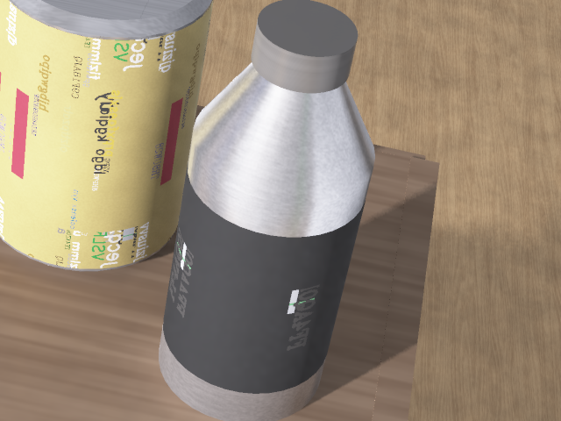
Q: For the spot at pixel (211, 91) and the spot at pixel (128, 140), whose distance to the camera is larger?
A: the spot at pixel (211, 91)
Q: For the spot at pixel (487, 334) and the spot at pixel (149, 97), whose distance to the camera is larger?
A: the spot at pixel (487, 334)
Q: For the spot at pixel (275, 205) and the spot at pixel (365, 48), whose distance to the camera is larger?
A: the spot at pixel (365, 48)
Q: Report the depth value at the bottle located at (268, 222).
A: approx. 47.9 cm
